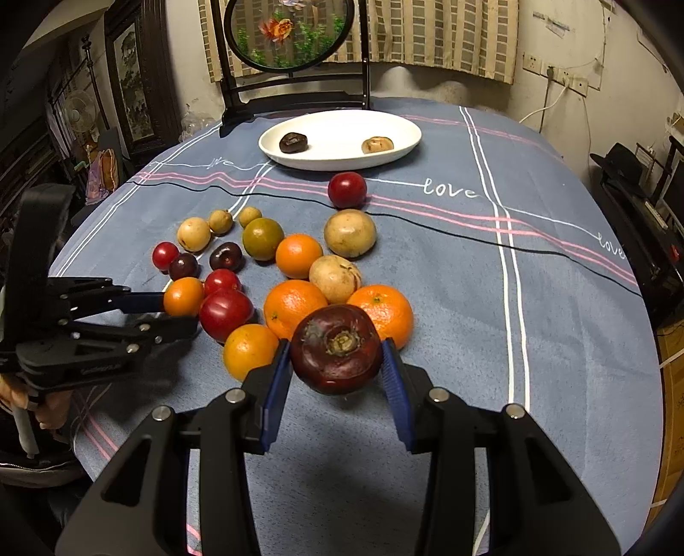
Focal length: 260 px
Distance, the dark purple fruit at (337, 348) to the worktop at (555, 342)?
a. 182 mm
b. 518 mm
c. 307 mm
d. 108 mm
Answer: a. 182 mm
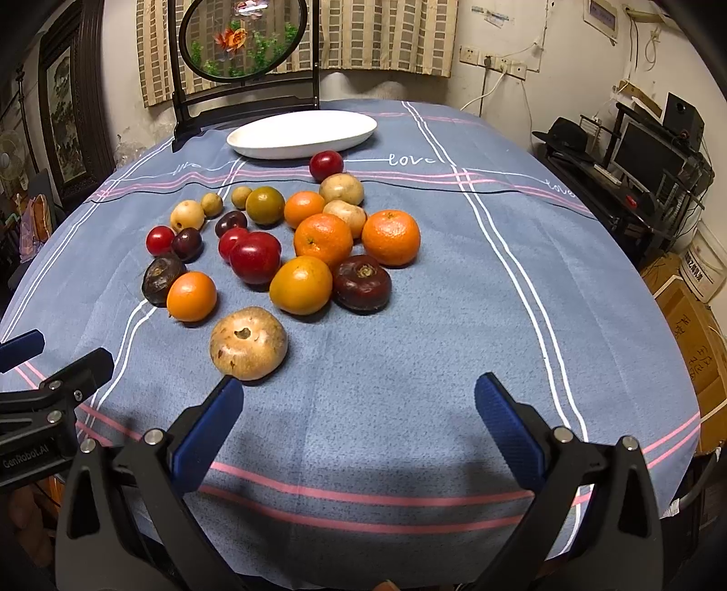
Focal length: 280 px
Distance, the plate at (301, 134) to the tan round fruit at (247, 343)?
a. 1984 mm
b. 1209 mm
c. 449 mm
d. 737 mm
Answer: c. 449 mm
